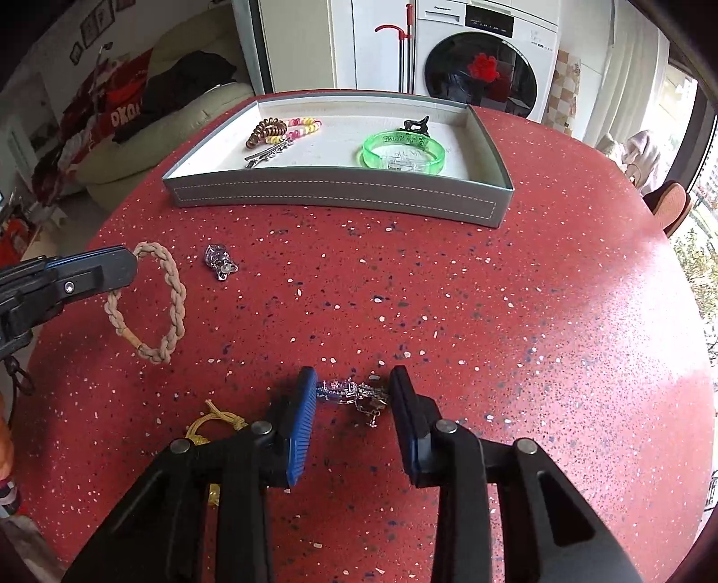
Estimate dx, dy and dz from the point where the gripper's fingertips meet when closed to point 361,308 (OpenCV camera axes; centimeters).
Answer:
(0.4, -3.5, 2.1)

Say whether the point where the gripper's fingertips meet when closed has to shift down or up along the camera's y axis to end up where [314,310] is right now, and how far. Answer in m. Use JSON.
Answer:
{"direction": "up", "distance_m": 0.034}

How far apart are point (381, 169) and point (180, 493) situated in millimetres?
186

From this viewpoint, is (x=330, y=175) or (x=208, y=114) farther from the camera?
(x=208, y=114)

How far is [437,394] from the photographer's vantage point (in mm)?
123

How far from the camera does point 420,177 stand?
0.517 ft

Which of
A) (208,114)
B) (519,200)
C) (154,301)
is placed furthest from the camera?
(208,114)

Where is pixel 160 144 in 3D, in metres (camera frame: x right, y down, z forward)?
(-0.691, -0.584, 0.688)

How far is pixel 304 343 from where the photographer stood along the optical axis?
0.462ft

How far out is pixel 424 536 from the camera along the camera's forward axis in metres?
0.088

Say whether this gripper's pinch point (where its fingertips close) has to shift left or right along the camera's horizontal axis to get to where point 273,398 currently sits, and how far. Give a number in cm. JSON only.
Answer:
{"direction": "left", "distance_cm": 3.9}

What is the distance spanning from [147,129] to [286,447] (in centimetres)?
124.1

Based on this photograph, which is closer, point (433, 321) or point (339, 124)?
point (433, 321)

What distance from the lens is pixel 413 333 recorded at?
141 millimetres

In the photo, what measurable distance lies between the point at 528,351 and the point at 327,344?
0.368ft

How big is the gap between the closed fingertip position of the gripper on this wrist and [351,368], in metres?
0.007

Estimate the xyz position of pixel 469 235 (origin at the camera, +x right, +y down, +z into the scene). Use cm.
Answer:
(8.2, -5.0, 17.6)

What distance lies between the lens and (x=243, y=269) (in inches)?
6.66

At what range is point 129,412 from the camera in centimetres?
12.0

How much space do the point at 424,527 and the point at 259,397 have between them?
10.1 cm

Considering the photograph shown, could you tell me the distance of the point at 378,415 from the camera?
120 mm

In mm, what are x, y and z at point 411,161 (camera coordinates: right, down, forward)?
(48, -116, 196)

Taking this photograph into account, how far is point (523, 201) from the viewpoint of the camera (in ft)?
0.652

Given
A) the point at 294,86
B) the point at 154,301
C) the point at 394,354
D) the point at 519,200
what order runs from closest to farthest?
1. the point at 394,354
2. the point at 154,301
3. the point at 519,200
4. the point at 294,86

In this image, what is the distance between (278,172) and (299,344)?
120mm

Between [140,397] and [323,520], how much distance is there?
0.415ft

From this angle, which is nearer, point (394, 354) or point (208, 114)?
point (394, 354)
